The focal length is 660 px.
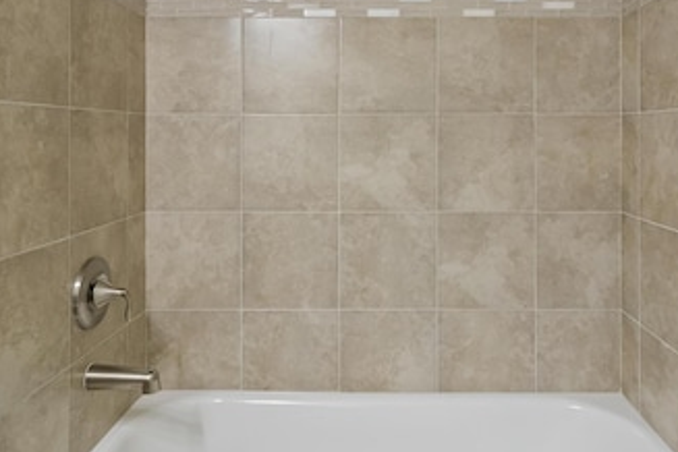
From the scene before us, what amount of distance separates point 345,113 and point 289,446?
1.00 metres

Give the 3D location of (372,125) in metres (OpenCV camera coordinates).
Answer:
(0.10, -0.30, 1.96)

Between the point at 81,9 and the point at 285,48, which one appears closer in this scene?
the point at 81,9

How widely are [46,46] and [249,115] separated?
0.69 m

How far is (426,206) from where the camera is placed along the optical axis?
198 cm

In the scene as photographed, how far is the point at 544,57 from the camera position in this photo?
6.27 feet

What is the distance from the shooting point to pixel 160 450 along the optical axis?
1.92m

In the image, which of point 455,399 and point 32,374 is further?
point 455,399

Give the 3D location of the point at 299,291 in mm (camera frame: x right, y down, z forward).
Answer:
(-115, 192, 2031)

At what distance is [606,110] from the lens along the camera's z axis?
192cm

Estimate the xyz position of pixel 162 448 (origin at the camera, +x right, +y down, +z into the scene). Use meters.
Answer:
(-0.48, 0.61, 1.93)

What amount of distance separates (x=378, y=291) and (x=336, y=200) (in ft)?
0.99

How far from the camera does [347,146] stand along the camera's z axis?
197 cm

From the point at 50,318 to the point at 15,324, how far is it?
5.4 inches

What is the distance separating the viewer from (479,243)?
1.98m

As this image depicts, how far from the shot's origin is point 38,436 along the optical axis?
4.64 ft

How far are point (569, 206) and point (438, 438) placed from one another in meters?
0.79

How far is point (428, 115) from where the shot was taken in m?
1.95

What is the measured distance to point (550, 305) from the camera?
6.53 ft

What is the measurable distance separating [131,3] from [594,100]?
54.1 inches
